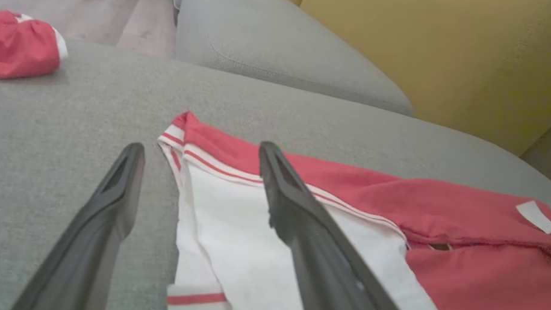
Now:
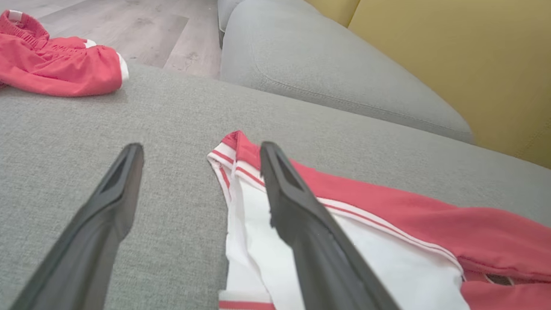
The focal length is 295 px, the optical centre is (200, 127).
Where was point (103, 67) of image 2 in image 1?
[37, 45]
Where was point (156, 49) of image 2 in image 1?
[108, 27]
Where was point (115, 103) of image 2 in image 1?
[54, 85]
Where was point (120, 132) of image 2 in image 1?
[58, 117]
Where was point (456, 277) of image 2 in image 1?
[401, 246]
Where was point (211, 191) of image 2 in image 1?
[161, 176]
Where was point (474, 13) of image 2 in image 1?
out of view
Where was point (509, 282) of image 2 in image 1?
[448, 247]
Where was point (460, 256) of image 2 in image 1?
[401, 226]
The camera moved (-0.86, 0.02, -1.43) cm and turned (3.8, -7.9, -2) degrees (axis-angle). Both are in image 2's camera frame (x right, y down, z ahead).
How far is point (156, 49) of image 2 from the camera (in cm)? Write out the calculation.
In image 1: (108, 27)
Lens distortion: small
With the camera's turn undone = (108, 27) rotated by (-3.8, 7.9, 2) degrees = (155, 49)
Parallax in x = 155 - 156 = -1 px, too small to triangulate
Depth ≈ 155.9 cm
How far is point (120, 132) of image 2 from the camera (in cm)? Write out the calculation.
In image 1: (58, 117)
Lens distortion: small
With the camera's turn undone = (58, 117) rotated by (-3.8, 7.9, 2) degrees = (105, 133)
Parallax in x = 105 - 120 = -15 px
Pixels from centre = 105 - 200 = -95 px
Depth = (focal length * move right - pixels from centre * move ahead) / parallax = (295 * (-0.86) - (-95) * (-1.43)) / (-15) = (-253.7 - 135.85) / (-15) = -389.55 / (-15) = 26.0 cm
